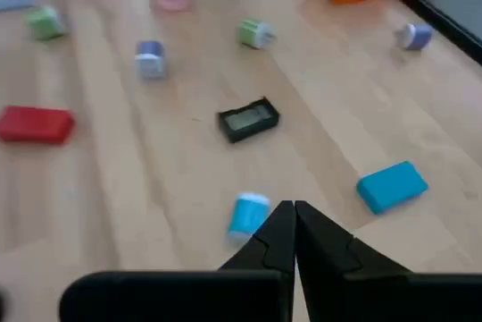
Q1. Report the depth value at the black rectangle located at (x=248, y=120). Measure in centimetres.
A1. About 31.1 cm.

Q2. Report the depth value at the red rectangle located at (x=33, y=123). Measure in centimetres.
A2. About 27.7 cm.

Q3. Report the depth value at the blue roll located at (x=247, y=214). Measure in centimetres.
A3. About 23.3 cm.

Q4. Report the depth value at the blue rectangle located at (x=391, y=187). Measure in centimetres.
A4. About 27.8 cm.

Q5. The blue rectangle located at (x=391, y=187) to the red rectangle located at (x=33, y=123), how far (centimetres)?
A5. Approximately 34.9 cm.

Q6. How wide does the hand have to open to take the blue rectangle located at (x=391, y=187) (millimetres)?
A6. Around 37 mm, I'd say.

